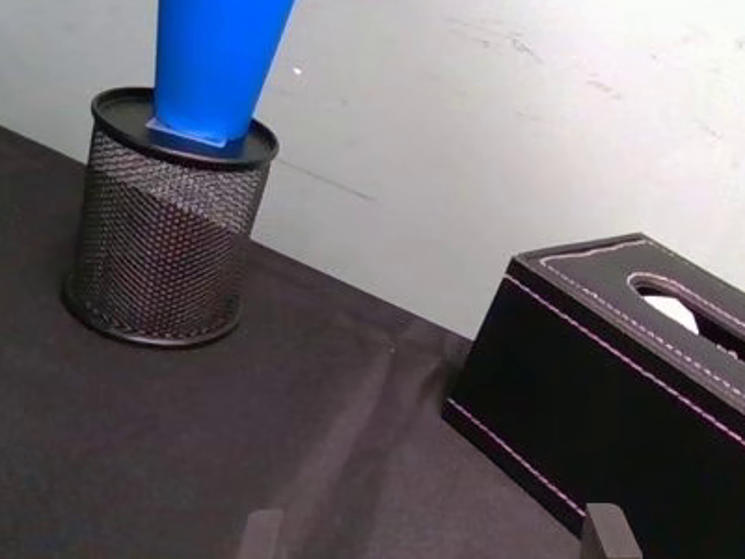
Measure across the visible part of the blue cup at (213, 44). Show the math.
True span ≈ 5.1 cm
Edges: (157, 28), (273, 63)
Span in pixels = √((273 - 157)² + (63 - 28)²) = 121 px
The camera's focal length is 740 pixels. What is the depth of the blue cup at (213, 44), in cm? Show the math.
Distance from the camera = focal length × true span / span in pixels = 740 × 5.1 / 121 = 31.2 cm
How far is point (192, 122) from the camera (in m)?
0.327
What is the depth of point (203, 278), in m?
0.337
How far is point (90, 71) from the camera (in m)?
0.769
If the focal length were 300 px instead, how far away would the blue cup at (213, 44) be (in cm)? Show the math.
Distance from the camera = focal length × true span / span in pixels = 300 × 5.1 / 121 = 12.6 cm
